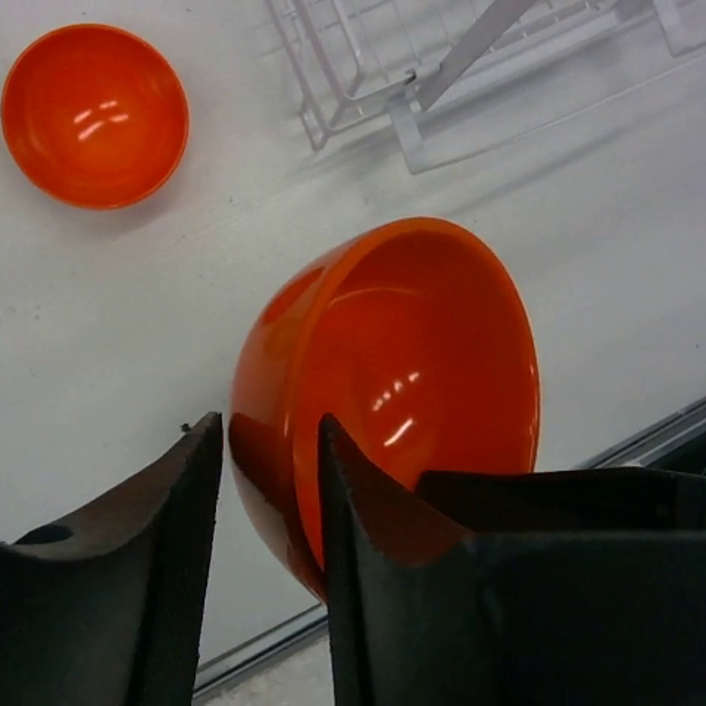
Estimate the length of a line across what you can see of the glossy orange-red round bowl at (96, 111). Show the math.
Real size ≈ 11.2 cm
Opposite edges: (2, 116), (187, 116)
Size in pixels = 187 - 2 = 185 px
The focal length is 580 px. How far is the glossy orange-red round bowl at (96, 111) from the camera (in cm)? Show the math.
Depth = focal length * real size / size in pixels = 580 * 11.2 / 185 = 35.1 cm
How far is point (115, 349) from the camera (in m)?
0.417
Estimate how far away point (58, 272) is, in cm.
40.8
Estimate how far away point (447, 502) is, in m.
0.188
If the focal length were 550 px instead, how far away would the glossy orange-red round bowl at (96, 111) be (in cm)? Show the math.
Depth = focal length * real size / size in pixels = 550 * 11.2 / 185 = 33.3 cm
